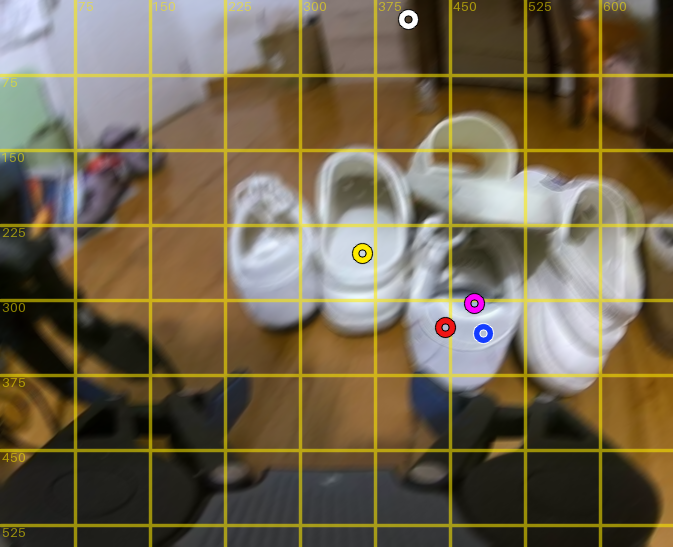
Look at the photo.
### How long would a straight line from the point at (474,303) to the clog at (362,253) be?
About 11.1 cm

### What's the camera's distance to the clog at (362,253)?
About 31.4 cm

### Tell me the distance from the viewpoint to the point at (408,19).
About 94.6 cm

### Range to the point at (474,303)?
About 28.0 cm

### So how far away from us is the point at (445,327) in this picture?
About 21.1 cm

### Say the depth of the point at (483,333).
About 20.3 cm

